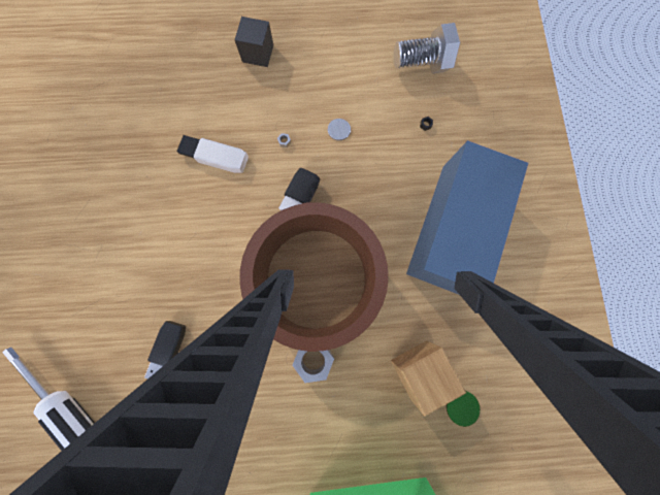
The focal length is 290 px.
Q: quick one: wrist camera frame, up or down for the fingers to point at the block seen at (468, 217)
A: Up
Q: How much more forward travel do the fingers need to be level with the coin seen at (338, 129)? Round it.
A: 15 cm
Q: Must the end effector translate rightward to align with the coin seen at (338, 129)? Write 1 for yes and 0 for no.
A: 0
